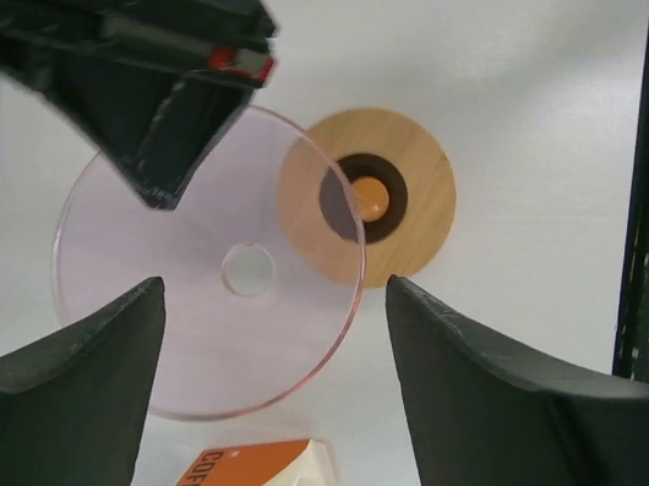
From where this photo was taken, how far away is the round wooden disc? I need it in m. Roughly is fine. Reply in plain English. The camera sees the round wooden disc at a depth of 0.31 m.
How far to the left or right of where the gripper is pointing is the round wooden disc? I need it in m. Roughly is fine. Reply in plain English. The off-center distance of the round wooden disc from the gripper centerline is 0.07 m to the right.
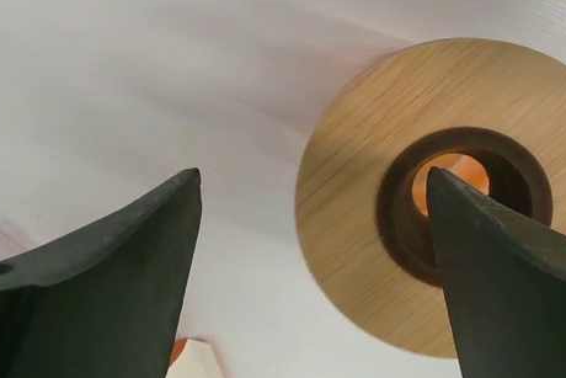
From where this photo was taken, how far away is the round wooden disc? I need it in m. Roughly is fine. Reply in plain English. The camera sees the round wooden disc at a depth of 0.16 m.
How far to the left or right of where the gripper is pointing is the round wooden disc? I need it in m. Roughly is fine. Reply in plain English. The off-center distance of the round wooden disc from the gripper centerline is 0.07 m to the right.
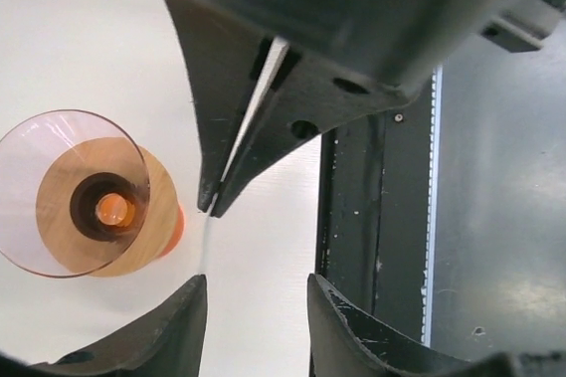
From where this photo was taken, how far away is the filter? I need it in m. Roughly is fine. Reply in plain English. The camera sees the filter at a depth of 0.33 m.
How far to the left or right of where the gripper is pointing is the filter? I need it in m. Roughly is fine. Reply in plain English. The off-center distance of the filter from the gripper centerline is 0.15 m to the left.
